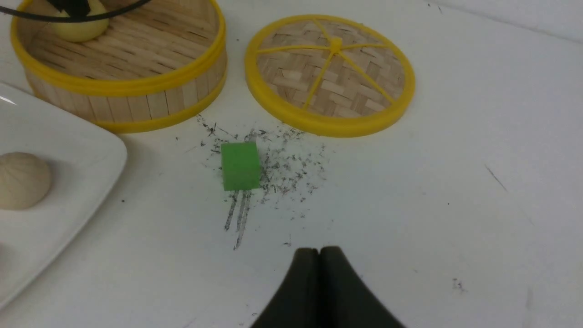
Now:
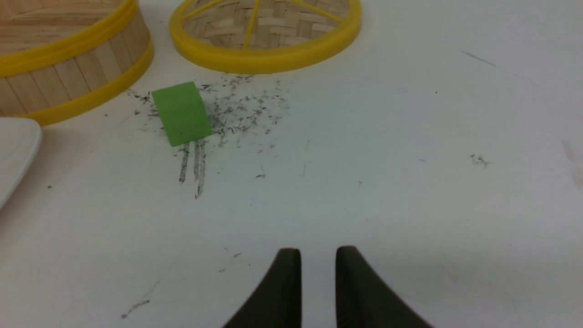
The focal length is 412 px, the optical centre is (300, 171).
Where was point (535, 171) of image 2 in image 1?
[497, 309]
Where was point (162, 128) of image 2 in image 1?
[220, 168]
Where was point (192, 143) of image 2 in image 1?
[241, 192]
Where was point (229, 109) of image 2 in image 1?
[277, 165]
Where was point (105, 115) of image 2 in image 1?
[176, 137]
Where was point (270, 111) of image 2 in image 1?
[309, 178]
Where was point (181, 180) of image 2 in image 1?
[226, 228]
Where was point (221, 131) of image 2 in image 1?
[266, 187]
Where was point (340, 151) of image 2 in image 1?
[354, 239]
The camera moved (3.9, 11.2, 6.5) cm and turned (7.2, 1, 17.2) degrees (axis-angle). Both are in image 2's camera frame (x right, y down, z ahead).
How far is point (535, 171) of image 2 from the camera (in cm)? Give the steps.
Same point in image 1: (497, 309)
Lens distortion: small
With the camera's turn undone = (497, 309) rotated by (-7.2, -1, -17.2) degrees = (537, 300)
Disparity in y = 300 - 171 = 129 px
Pixels from centre = 300 - 171 = 129 px
Depth = (focal length * move down - pixels from centre * move ahead) / disparity = (412 * 11.2 - 129 * 6.5) / 129 = (4614.4 - 838.5) / 129 = 3775.9 / 129 = 29.3 cm
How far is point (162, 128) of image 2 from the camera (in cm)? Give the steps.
Same point in image 1: (220, 168)
Lens distortion: small
With the camera's turn undone = (220, 168) rotated by (-7.2, -1, -17.2) degrees = (222, 245)
Disparity in y = 245 - 128 = 117 px
Pixels from centre = 245 - 171 = 74 px
Depth = (focal length * move down - pixels from centre * move ahead) / disparity = (412 * 11.2 - 74 * 6.5) / 117 = (4614.4 - 481) / 117 = 4133.4 / 117 = 35.3 cm
